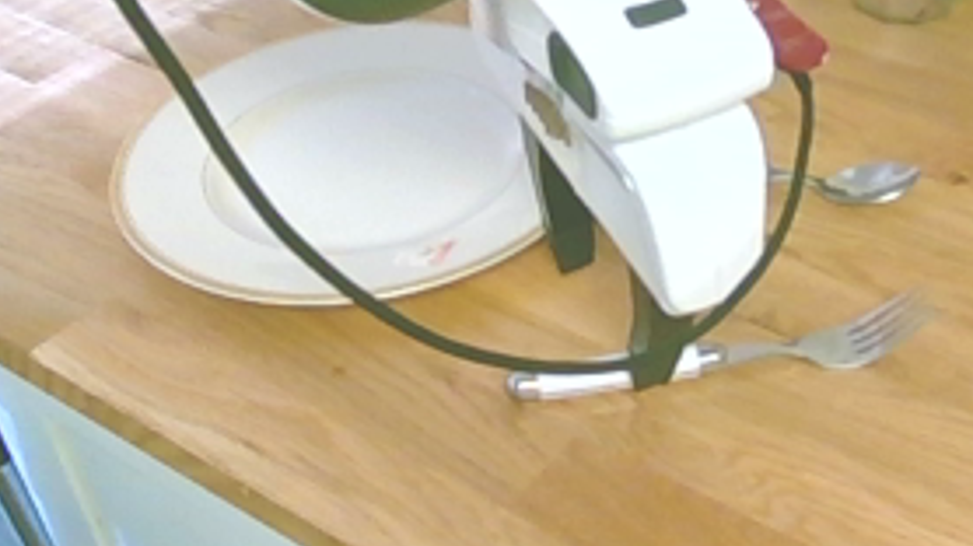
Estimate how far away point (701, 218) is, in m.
0.473
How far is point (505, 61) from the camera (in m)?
0.592
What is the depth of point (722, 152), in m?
0.468
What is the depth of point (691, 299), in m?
0.490
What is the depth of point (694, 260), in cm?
48.1
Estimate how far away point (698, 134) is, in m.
0.466
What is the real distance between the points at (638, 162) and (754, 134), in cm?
4.2
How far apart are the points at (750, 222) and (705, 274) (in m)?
0.025
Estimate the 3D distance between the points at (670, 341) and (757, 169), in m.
0.122
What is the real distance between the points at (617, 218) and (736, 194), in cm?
6.0
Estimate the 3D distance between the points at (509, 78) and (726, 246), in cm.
16.0
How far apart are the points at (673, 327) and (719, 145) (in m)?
0.121
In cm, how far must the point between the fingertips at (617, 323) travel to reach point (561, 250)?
4.5
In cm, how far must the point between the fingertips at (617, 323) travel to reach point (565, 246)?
4.5
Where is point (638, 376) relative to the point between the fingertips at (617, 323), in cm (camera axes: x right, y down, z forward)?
1.2, 1.9, -4.6
